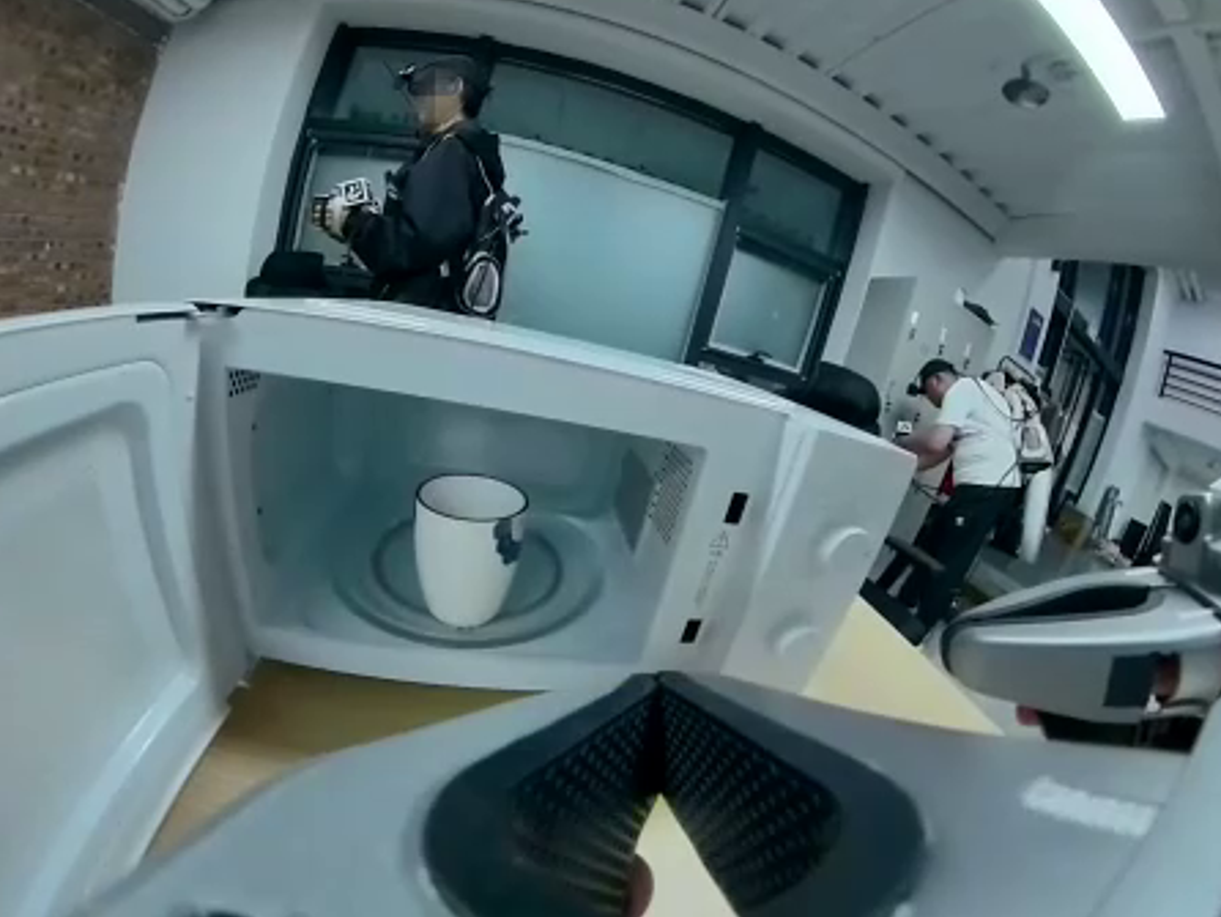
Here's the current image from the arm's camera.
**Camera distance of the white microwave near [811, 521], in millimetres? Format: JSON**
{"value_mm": 235}

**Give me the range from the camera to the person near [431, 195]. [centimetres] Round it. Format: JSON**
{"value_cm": 82}

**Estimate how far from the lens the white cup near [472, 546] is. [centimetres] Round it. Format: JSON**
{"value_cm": 24}

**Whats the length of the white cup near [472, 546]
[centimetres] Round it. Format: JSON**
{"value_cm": 11}

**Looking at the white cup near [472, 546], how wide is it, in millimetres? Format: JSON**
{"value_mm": 69}

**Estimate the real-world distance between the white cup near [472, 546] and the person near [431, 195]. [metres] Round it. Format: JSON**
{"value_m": 1.02}

